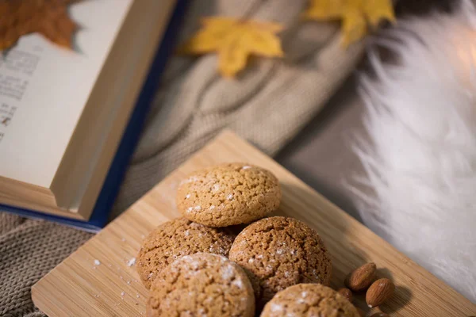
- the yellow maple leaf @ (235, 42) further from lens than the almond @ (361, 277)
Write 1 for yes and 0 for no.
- 1
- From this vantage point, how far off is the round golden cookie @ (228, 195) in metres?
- 0.403 meters
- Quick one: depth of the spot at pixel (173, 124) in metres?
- 0.530 meters
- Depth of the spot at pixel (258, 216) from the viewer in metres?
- 0.409 meters
